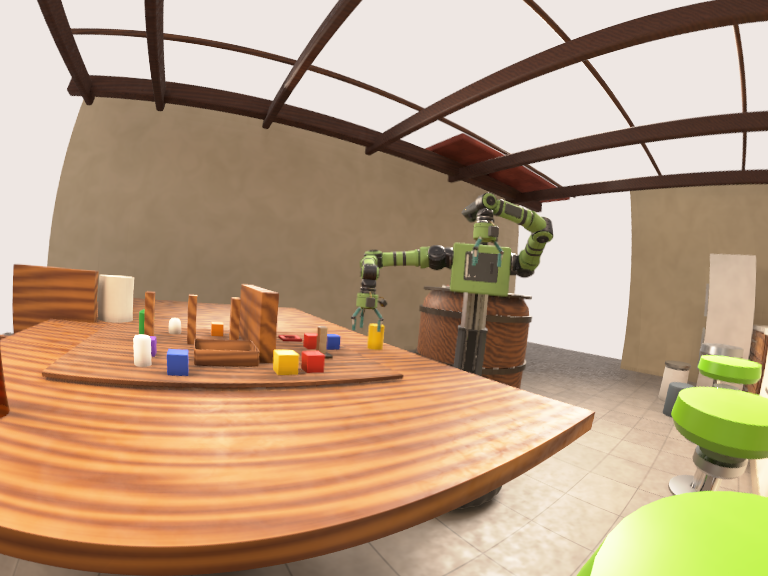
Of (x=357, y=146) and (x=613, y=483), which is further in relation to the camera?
(x=357, y=146)

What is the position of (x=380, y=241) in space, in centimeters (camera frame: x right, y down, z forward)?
(-5.4, -72.0, 504.9)

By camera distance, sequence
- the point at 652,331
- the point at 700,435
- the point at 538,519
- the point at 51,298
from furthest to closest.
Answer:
the point at 652,331, the point at 538,519, the point at 51,298, the point at 700,435

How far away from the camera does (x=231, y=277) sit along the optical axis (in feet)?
12.769

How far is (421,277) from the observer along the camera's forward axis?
5520mm

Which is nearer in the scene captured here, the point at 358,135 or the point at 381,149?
the point at 358,135

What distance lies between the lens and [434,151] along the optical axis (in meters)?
4.813

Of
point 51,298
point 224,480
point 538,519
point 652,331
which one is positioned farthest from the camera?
point 652,331

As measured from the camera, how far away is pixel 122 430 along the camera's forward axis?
374mm

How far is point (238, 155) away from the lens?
3.801 m

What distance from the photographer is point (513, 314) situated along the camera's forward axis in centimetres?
219.2

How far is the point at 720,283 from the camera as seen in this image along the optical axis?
2.564m

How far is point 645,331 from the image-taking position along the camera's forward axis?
422.7 centimetres

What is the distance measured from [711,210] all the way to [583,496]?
5076 mm

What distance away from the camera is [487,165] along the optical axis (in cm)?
450.8

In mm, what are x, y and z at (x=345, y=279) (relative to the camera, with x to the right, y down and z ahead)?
(-562, -124, 4769)

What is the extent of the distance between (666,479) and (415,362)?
193.2 cm

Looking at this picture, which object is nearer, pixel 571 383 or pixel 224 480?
pixel 224 480

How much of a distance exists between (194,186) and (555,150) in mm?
4588

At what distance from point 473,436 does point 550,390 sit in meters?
3.493

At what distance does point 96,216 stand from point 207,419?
4122mm

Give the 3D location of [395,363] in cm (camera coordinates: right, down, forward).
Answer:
(4.0, 26.4, 112.6)

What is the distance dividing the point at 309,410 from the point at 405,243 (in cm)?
480.2
